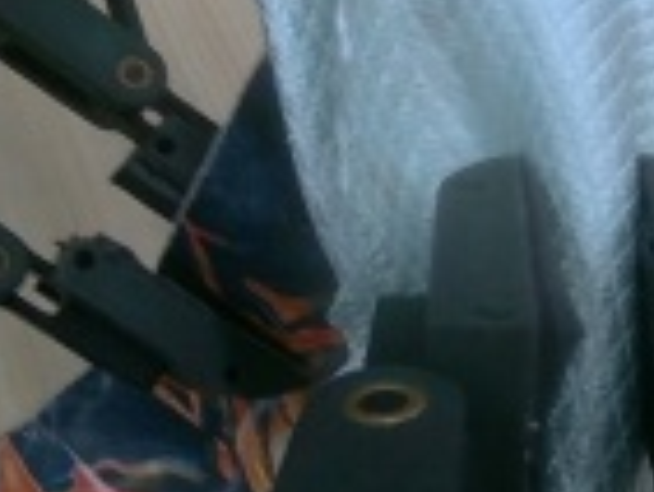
How far is pixel column 438, row 71 away from pixel column 48, row 234?
A) 148 millimeters B) 77 millimeters
A
Not the pixel distance, the real one: how far is pixel column 424, row 239 from pixel column 405, row 113?
A) 13 millimeters B) 26 millimeters
A
ok so pixel column 424, row 239 and pixel column 104, row 206, which one is further away from the camera in this shot
A) pixel column 424, row 239 B) pixel column 104, row 206
B
Any idea how far pixel column 563, row 234 is from pixel column 220, row 322?
A) 73 millimeters B) 136 millimeters C) 467 millimeters D) 252 millimeters
A
